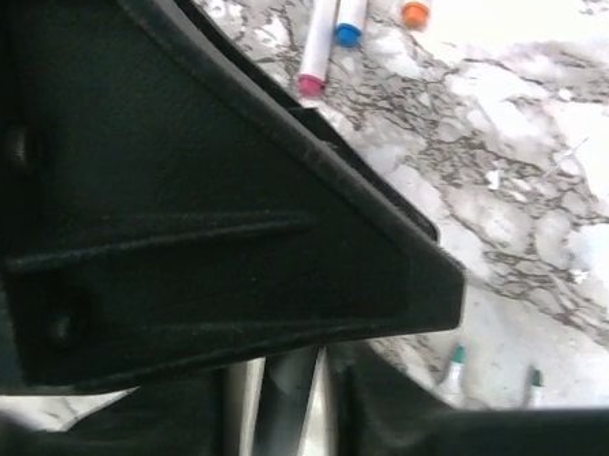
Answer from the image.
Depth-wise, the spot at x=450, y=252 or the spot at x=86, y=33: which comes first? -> The spot at x=86, y=33.
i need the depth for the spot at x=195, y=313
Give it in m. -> 0.095 meters.
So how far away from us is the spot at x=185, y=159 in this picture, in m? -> 0.086 meters.
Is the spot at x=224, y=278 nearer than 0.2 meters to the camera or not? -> Yep.
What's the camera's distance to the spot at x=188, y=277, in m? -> 0.092 meters.
